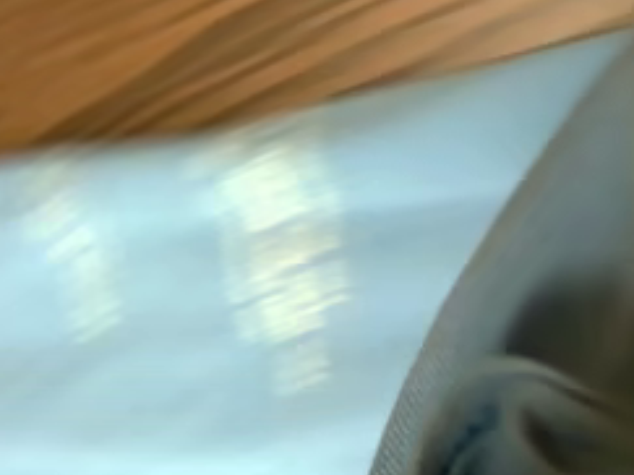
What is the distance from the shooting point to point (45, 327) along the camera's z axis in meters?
0.267

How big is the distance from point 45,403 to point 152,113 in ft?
0.339

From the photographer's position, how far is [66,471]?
0.919 ft

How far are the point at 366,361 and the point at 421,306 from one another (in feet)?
0.077

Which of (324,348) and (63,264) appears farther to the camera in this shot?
(63,264)

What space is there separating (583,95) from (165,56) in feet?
0.345

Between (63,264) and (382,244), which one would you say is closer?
(382,244)

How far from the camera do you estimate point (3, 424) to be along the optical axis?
0.934 ft

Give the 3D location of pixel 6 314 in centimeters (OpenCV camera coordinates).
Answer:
(-9.2, 2.4, 27.2)

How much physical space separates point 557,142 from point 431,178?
3.3 cm

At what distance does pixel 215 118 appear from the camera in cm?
22.4

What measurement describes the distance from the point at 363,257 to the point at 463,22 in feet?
0.205

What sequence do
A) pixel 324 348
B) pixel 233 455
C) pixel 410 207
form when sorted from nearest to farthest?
pixel 410 207
pixel 324 348
pixel 233 455

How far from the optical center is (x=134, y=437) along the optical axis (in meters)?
0.266

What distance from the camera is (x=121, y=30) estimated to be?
0.750 ft

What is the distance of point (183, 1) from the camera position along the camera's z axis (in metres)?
0.219

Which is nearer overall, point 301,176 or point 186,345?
point 301,176

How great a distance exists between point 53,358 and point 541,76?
169 millimetres

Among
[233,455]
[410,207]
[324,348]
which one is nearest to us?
[410,207]

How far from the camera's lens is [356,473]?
0.236 meters

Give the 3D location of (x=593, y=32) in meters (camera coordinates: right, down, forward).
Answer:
(0.060, -0.044, 0.180)

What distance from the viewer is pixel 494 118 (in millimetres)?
194

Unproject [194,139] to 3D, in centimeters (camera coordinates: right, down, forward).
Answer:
(-3.0, -2.5, 22.8)
